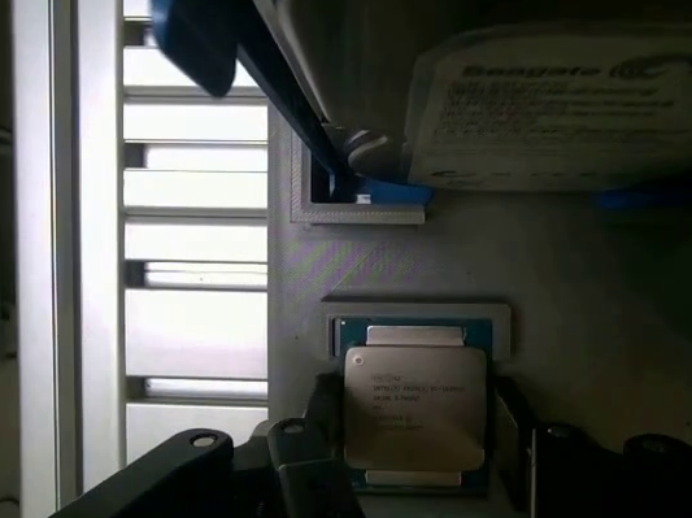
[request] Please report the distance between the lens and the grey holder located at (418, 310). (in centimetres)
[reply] 15.3
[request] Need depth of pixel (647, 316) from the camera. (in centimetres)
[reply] 15.5
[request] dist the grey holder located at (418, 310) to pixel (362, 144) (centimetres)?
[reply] 7.5
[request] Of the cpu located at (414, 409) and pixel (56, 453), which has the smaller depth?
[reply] cpu located at (414, 409)
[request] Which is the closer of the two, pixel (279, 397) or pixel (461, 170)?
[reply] pixel (461, 170)
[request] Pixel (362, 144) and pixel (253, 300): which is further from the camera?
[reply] pixel (253, 300)
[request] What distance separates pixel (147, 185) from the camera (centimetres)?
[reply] 17.5
